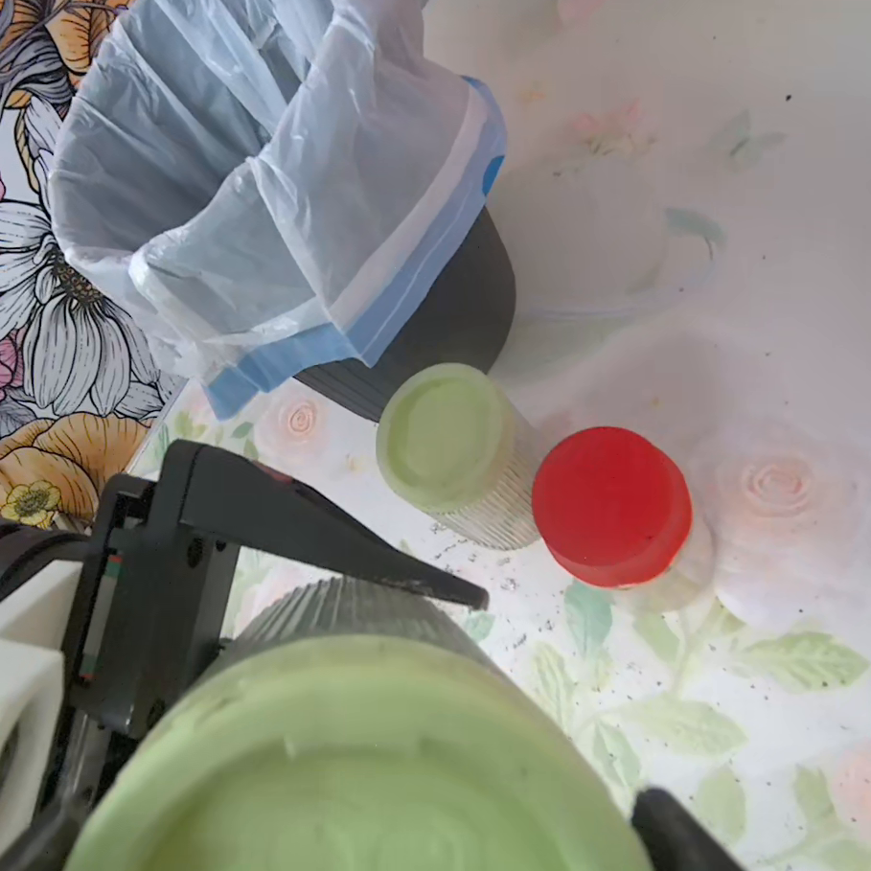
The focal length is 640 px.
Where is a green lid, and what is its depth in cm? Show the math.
Position in the image: (359, 831)
Endpoints: (91, 818), (623, 818)
Span in the image = 623 - 91 = 532 px
Real span ≈ 6.1 cm
Distance from the camera = focal length * real span / span in the image = 640 * 6.1 / 532 = 7.3 cm
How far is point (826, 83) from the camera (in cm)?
43.4
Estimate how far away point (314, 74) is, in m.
0.279
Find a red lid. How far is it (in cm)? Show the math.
Position in the image: (615, 515)
Endpoints: (566, 568), (655, 446)
Span in the image = sqrt((655 - 566)^2 + (568 - 446)^2) = 151 px
Real span ≈ 6.7 cm
Distance from the camera = focal length * real span / span in the image = 640 * 6.7 / 151 = 28.4 cm
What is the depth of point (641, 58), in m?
0.518
